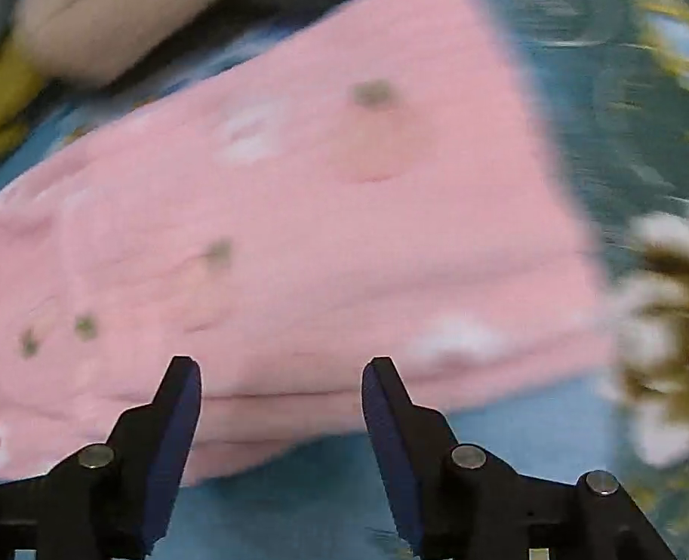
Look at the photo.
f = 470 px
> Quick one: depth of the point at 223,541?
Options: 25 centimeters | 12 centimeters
25 centimeters
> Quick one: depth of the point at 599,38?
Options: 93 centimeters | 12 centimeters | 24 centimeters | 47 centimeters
24 centimeters
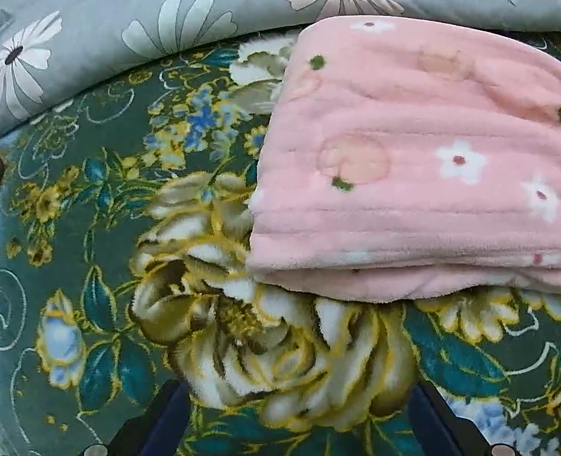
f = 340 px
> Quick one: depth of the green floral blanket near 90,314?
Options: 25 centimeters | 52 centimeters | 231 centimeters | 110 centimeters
25 centimeters
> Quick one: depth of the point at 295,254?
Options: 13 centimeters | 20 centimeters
20 centimeters
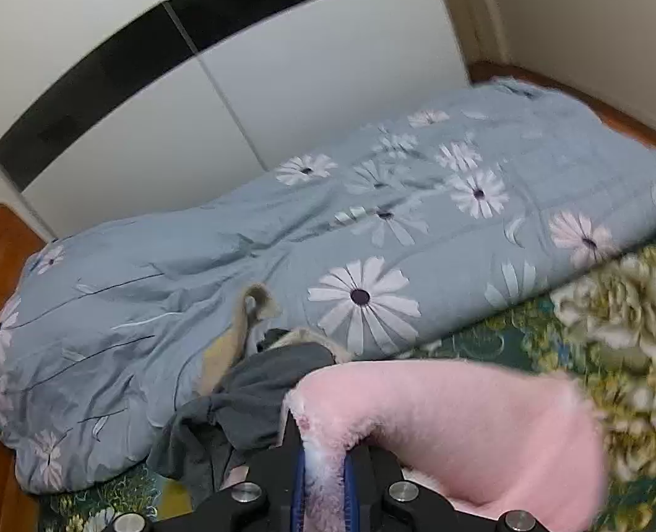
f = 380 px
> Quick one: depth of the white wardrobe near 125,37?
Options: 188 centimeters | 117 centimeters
117 centimeters
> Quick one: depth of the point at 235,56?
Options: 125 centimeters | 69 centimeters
125 centimeters
